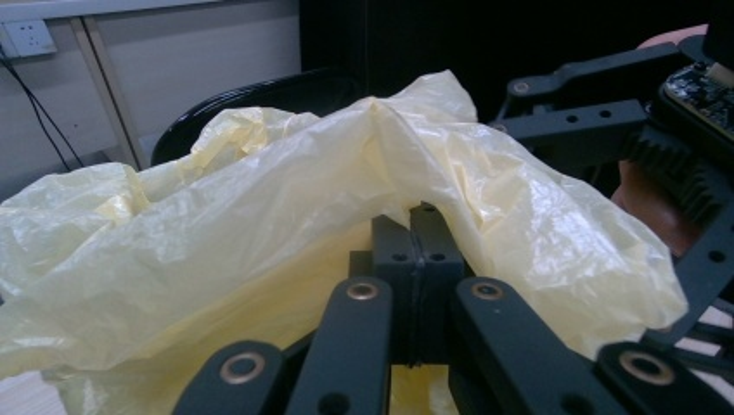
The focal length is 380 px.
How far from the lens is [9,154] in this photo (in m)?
1.162

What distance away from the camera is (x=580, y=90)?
0.133 m

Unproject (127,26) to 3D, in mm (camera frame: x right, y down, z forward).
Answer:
(-778, -587, 1206)

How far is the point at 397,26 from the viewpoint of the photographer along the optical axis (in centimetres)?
131.9

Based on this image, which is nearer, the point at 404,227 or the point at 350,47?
the point at 404,227

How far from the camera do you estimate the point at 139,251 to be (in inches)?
3.95

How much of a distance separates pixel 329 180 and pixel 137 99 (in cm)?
154.0

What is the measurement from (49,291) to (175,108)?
1.573 m

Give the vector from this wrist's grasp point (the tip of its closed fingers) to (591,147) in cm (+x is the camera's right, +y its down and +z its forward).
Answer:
(6.6, -2.8, 1.3)

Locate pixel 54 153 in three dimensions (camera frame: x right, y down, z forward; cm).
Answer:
(-104.6, -18.3, 124.4)

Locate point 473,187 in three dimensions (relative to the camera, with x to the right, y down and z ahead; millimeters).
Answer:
(29, -6, 103)

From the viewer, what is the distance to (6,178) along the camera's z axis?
3.927 ft

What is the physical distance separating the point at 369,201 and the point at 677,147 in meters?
0.096

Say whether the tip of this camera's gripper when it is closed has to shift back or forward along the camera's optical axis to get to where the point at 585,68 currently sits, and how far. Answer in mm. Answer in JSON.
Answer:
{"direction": "forward", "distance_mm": 19}

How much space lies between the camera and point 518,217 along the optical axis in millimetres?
94

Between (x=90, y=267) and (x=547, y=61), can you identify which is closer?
(x=90, y=267)

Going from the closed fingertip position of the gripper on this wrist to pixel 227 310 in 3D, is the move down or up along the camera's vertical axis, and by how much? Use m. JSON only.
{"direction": "down", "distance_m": 0.021}

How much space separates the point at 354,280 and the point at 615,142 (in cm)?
10.4

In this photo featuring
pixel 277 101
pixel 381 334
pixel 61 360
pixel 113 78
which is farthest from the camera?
pixel 113 78

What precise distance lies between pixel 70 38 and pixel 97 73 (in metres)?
0.118

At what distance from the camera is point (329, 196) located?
0.101m

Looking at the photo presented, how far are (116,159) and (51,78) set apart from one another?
35.0cm

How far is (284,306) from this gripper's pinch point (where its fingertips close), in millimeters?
41

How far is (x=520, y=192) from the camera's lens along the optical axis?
0.097 m

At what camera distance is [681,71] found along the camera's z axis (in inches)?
4.82

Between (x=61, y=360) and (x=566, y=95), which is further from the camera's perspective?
(x=566, y=95)

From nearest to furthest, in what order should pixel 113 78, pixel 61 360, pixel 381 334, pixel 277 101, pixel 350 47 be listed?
pixel 381 334 < pixel 61 360 < pixel 277 101 < pixel 113 78 < pixel 350 47
